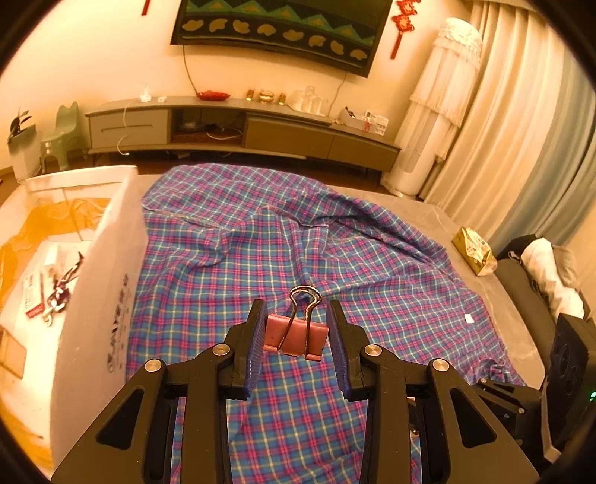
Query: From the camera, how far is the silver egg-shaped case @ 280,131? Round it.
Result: not found
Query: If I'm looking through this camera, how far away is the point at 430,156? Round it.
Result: ~153 centimetres
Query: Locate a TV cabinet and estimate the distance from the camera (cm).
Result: 242,130, 129 centimetres
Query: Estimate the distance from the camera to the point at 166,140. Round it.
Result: ~116 centimetres
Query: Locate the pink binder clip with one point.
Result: 296,337
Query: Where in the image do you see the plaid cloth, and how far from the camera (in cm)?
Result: 283,253, 33 centimetres
